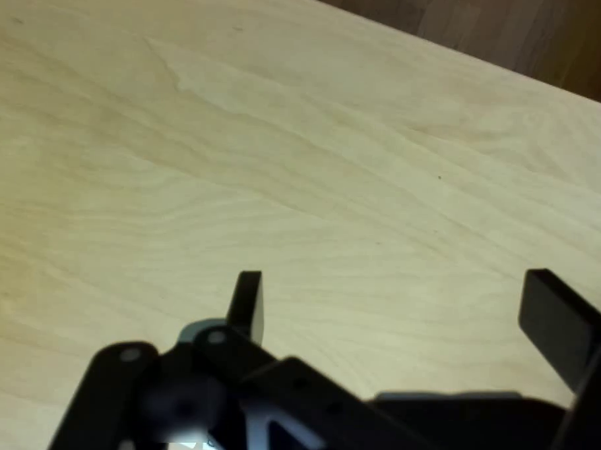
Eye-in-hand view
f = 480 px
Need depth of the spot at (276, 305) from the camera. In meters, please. about 0.40 m
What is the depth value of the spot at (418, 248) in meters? about 0.38 m
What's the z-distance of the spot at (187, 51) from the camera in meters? about 0.35 m
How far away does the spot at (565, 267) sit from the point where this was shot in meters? about 0.37 m
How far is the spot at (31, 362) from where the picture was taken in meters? about 0.42 m
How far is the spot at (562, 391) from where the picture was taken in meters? about 0.40 m
